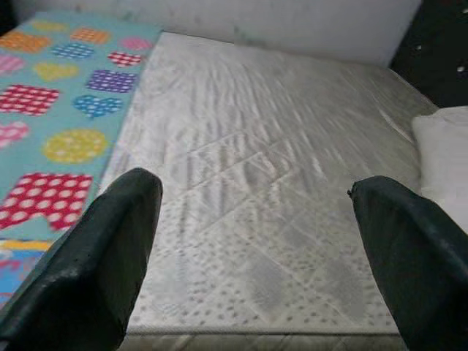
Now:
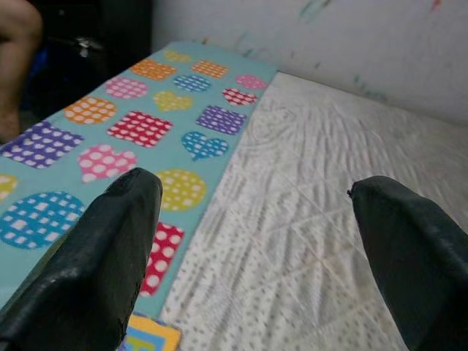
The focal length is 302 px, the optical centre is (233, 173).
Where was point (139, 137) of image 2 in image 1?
[26, 108]
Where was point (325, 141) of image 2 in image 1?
[213, 85]
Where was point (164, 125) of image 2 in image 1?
[51, 93]
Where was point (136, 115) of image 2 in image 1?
[17, 88]
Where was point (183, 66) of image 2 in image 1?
[60, 36]
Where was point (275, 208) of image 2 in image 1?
[175, 144]
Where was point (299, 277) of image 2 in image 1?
[201, 188]
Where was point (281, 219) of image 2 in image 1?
[182, 151]
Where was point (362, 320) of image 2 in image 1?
[253, 205]
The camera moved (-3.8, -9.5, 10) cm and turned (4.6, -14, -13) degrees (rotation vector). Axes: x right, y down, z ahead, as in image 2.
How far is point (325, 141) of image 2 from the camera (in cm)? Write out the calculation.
Match in image 1: (213, 85)
Lens distortion: small
With the camera's turn undone = (213, 85) rotated by (-4.6, 14, 13) degrees = (304, 115)
Disparity in y = 115 - 141 = -26 px
Pixels from centre = 115 - 173 = -58 px
Depth = (focal length * move down - pixels from centre * move ahead) / disparity = (302 * (-9.5) - (-58) * 10) / (-26) = (-2869 - (-580)) / (-26) = -2289 / (-26) = 88.0 cm
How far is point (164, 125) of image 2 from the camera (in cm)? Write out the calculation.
Match in image 1: (51, 93)
Lens distortion: small
With the camera's turn undone = (51, 93) rotated by (-4.6, 14, 13) degrees = (159, 98)
Disparity in y = 98 - 125 = -27 px
Pixels from centre = 98 - 173 = -75 px
Depth = (focal length * move down - pixels from centre * move ahead) / disparity = (302 * (-9.5) - (-75) * 10) / (-27) = (-2869 - (-750)) / (-27) = -2119 / (-27) = 78.5 cm
